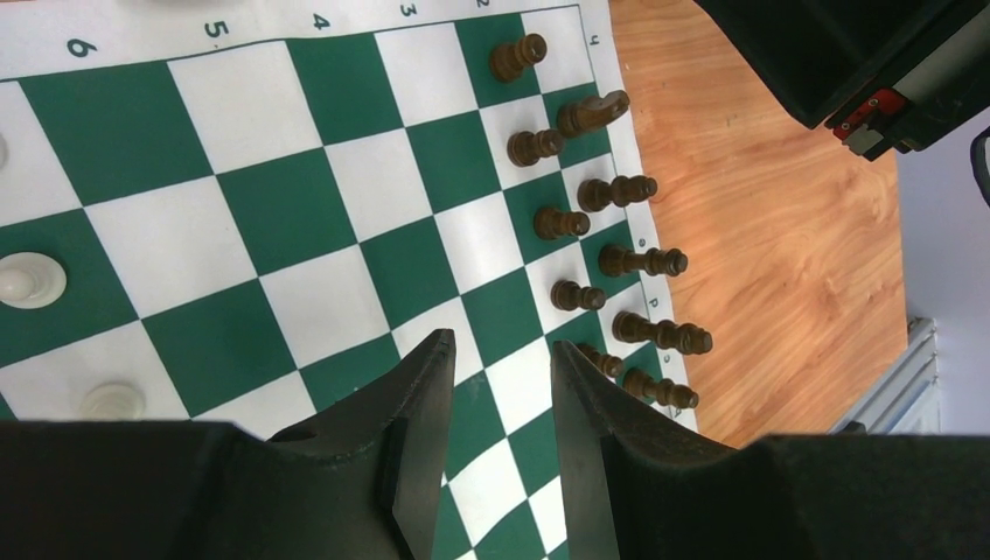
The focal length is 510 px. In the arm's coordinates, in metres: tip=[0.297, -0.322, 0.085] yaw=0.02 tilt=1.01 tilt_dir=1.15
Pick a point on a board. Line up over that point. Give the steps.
Board: pixel (293, 211)
Where the gripper would land: (405, 328)
Offset right in the image: about -0.045 m
Offset up in the image: about 0.044 m
Image right, in the arm's axes = (cos(yaw), sin(yaw)) = (cos(0.02), sin(0.02)) = (1.000, 0.020)
Image up, in the arm's axes = (-sin(yaw), cos(yaw)) = (-0.020, 1.000)
Move = offset right * image right + offset up * image up = -0.045 * (1.000, 0.020) + 0.044 * (-0.020, 1.000) = (-0.046, 0.043) m
Goal = tip + move = (0.297, -0.322) + (-0.046, 0.043) = (0.251, -0.279) m
Distance to move = sqrt((-0.046)^2 + 0.043^2) = 0.063 m
Already lined up (within 0.02 m)? 0.063 >= 0.02, so no
